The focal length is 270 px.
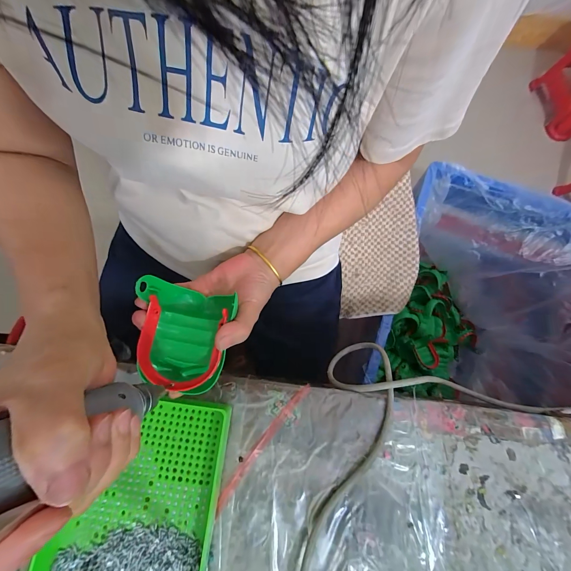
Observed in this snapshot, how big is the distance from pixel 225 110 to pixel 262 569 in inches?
15.92

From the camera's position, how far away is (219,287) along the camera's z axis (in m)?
0.298

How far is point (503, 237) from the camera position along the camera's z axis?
2.260 feet

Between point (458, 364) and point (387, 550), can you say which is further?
point (458, 364)

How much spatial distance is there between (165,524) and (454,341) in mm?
863

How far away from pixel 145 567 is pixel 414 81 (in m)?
0.478

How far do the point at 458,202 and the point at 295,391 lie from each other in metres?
0.698

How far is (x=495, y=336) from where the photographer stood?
78.2cm

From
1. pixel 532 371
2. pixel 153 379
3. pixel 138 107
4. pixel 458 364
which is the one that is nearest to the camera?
pixel 138 107

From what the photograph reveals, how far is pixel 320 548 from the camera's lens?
0.262 metres

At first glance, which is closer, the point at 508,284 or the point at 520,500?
the point at 520,500

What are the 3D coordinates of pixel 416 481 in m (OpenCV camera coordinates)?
(0.135, 0.201, 0.276)

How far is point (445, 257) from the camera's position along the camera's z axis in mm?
965

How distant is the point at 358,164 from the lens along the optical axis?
29.8 centimetres

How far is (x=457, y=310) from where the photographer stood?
87.6 centimetres

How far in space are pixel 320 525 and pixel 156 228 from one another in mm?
381

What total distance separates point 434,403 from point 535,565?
158mm

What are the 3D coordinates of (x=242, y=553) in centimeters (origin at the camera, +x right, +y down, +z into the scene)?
(-4.2, 26.2, 26.2)

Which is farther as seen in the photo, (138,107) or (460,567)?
(460,567)

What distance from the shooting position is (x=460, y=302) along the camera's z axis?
2.943 ft

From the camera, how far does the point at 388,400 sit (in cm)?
30.1

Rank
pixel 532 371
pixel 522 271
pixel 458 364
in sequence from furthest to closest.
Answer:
pixel 458 364 > pixel 522 271 > pixel 532 371

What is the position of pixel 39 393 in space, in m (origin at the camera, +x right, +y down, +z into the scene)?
(-0.104, 0.046, 0.113)
